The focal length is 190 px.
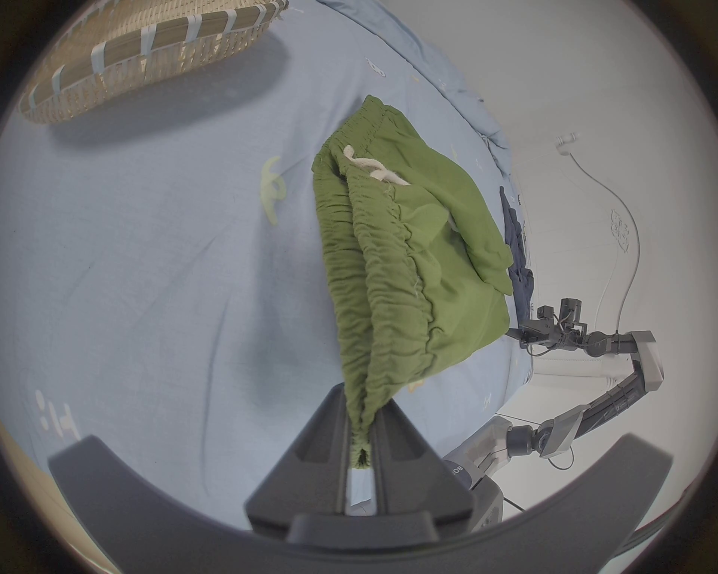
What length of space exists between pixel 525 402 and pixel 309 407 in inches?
31.64

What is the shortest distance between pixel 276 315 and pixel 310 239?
6.1 cm

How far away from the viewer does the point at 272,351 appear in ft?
0.381

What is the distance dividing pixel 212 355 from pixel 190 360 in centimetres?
1.4

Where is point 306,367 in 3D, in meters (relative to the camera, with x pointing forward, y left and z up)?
(0.129, 0.039, -0.057)

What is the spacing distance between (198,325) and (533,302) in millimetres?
1190

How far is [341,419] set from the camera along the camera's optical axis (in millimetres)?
67

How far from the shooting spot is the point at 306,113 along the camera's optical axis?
5.58 inches

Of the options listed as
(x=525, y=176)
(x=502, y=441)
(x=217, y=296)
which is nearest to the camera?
(x=217, y=296)

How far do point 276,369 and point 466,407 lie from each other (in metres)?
0.327

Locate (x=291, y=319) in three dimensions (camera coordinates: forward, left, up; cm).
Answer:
(12.7, 4.7, -2.2)

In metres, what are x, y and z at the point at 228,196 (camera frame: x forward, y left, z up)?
(0.105, 0.088, 0.060)

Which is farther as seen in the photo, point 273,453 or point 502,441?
point 502,441

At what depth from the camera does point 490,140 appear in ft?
2.074

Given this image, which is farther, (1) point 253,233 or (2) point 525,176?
(2) point 525,176

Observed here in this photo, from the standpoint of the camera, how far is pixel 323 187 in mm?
130

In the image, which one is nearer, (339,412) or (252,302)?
(339,412)

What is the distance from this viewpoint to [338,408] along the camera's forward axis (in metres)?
0.073

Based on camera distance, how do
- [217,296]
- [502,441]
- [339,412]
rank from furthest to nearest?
[502,441], [217,296], [339,412]

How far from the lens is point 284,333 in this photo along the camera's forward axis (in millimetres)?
122

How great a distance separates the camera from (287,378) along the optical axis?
120 millimetres

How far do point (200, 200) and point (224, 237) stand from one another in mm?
31

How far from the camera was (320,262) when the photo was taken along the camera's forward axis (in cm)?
14.3
